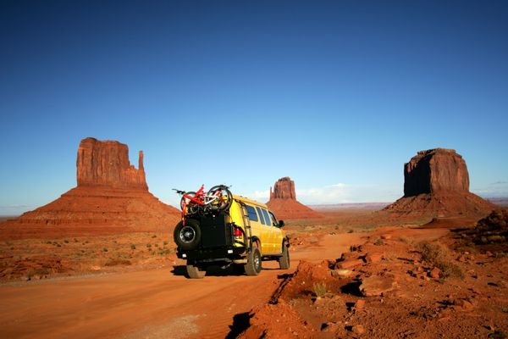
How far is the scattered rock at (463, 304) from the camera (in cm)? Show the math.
Edge pixels: (453, 300), (473, 307)
True size ≈ 33.1 cm
Size in pixels = √((473 − 453)² + (307 − 300)²) = 21 px
Focal length ≈ 340 px
Distance = focal length × true size / size in pixels = 340 × 33.1 / 21 = 535.9 cm
